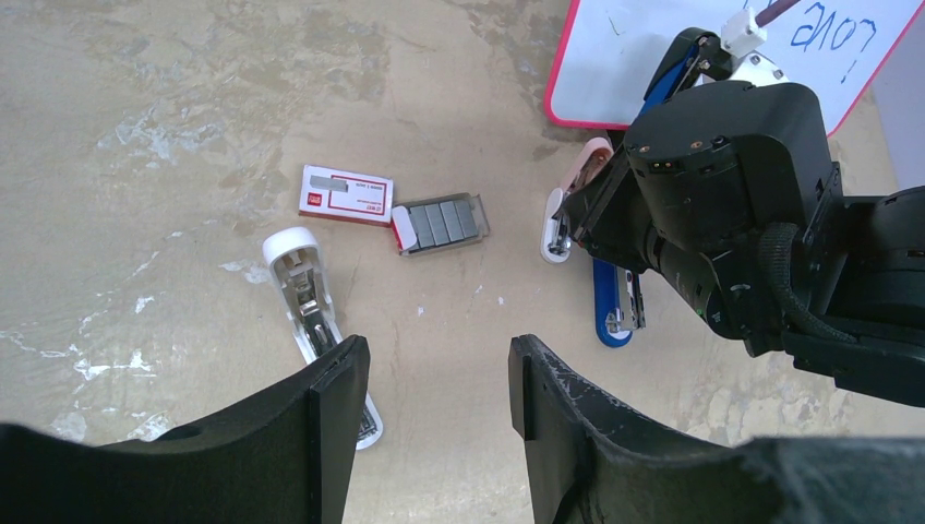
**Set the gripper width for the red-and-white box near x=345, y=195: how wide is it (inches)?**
1.5 in

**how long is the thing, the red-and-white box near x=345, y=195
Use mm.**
67 mm

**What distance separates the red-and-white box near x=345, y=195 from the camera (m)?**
0.357 m

